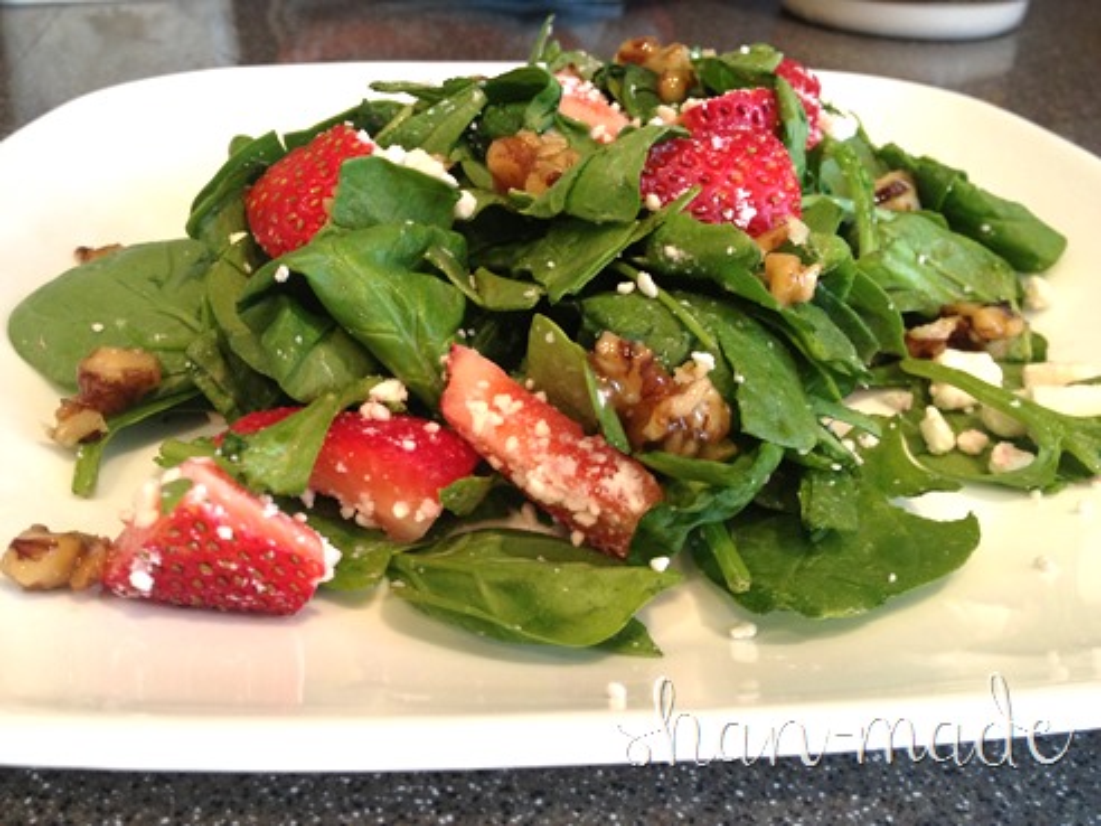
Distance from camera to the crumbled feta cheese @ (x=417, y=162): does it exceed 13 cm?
Yep.
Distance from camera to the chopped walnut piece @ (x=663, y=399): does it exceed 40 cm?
Nope.
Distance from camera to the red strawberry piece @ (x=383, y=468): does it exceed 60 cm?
Nope.
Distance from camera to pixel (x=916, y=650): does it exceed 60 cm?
Nope.
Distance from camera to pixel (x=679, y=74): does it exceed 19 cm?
Yep.
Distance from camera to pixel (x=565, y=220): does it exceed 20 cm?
Yep.
